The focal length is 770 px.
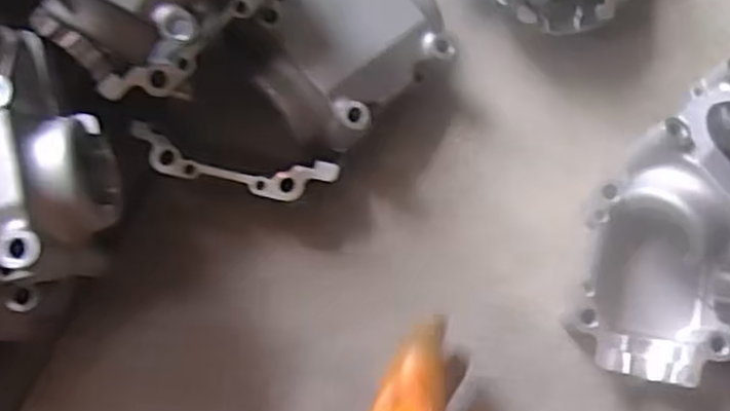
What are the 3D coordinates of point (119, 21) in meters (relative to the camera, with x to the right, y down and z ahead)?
(-0.135, -0.102, 0.433)

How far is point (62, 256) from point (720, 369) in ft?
1.329

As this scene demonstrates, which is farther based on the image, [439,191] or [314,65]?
[439,191]

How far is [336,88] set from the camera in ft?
1.580

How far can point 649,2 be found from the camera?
21.25 inches

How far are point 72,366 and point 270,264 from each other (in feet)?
0.470

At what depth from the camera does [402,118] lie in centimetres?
54.1

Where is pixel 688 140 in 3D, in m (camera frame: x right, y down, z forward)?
(0.189, -0.038, 0.444)

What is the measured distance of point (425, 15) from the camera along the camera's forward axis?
0.510 m

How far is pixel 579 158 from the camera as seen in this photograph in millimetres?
530

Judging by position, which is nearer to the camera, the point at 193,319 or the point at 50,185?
the point at 50,185

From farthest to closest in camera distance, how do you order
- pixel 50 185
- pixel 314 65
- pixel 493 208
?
pixel 493 208, pixel 314 65, pixel 50 185

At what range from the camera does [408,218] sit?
20.87 inches

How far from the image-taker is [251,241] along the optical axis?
0.522 metres

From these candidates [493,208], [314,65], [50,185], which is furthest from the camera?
[493,208]

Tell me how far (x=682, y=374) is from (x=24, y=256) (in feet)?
1.222

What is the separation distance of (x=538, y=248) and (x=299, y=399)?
0.189 metres

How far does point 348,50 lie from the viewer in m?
0.487

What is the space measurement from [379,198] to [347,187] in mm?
23

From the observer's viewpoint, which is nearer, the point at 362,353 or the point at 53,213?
the point at 53,213

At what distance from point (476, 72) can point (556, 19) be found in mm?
65

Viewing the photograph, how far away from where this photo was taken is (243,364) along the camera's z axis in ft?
1.689

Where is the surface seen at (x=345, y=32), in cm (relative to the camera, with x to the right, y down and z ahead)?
(-1.2, -10.9, 48.8)
